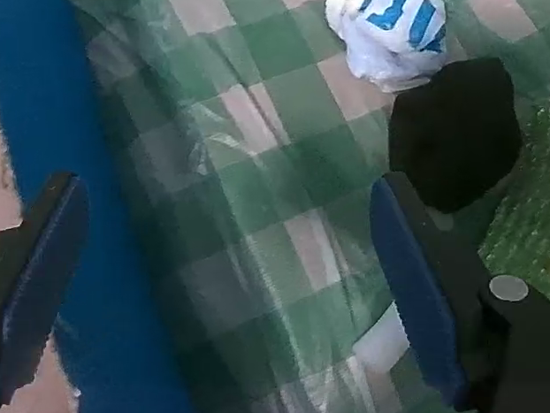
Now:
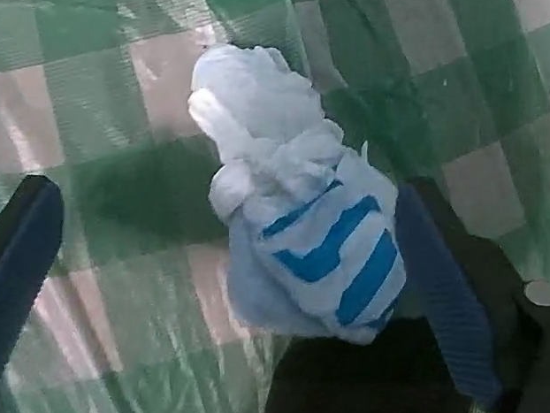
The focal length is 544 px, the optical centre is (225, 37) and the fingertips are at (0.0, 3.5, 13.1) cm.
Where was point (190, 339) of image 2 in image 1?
[331, 117]
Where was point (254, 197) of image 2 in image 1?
out of view
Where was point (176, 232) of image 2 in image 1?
[310, 58]
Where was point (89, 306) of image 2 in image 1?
[263, 105]
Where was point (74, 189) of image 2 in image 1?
[244, 39]
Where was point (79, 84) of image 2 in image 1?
out of view
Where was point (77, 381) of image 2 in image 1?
[262, 153]
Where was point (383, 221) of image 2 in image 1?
out of view
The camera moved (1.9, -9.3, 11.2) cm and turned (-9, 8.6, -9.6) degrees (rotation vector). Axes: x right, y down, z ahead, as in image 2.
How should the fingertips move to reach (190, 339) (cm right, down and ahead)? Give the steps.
In image 1: (331, 117)
Lens distortion: too large to triangulate
Estimated depth ≈ 15.3 cm
Right of the camera ≈ -1.1 cm
Down from the camera ≈ 9.5 cm
Offset = (right, down, depth) - fingertips = (-1.1, 9.5, 15.3) - (0.0, 3.5, 13.1) = (-1.1, 6.0, 2.2) cm
If I closed now, would that point be between the fingertips? no
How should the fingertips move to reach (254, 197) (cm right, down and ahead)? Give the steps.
In image 1: out of view, so can't triangulate
Estimated depth ≈ 13.8 cm
Right of the camera ≈ 0.8 cm
Down from the camera ≈ 4.2 cm
Offset = (right, down, depth) - fingertips = (0.8, 4.2, 13.8) - (0.0, 3.5, 13.1) = (0.8, 0.7, 0.7) cm
If I closed now, would that point be between the fingertips? maybe
